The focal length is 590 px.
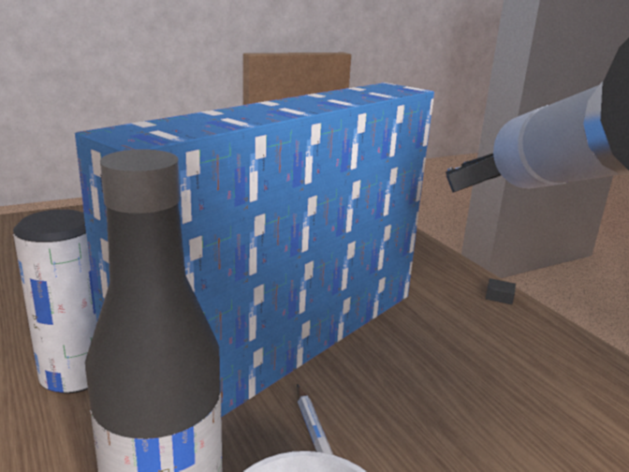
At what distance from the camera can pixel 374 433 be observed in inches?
16.79

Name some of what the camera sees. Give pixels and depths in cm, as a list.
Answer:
- can (57, 295): 41.1 cm
- block (501, 291): 60.6 cm
- box (283, 218): 41.9 cm
- bottle (151, 331): 24.3 cm

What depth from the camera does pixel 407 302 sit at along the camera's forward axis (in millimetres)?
604

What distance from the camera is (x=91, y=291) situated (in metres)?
0.428

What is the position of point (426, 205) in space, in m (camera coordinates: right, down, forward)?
(0.555, -0.151, 2.900)

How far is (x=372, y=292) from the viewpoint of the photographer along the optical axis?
551 millimetres

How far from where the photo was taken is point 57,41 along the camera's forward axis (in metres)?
2.480

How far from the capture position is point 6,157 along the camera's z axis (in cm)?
255.7

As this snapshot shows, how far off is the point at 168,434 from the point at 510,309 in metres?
0.434

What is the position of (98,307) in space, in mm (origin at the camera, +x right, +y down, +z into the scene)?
(-140, 47, 381)

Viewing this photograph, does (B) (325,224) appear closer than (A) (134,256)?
No

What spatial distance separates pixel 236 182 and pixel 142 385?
162mm

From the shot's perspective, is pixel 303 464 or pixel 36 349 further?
pixel 36 349

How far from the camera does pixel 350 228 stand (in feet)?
1.607

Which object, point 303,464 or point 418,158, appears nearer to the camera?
point 303,464

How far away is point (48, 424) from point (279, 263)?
0.657 feet

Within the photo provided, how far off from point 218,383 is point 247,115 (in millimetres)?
195

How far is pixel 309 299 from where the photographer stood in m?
0.475
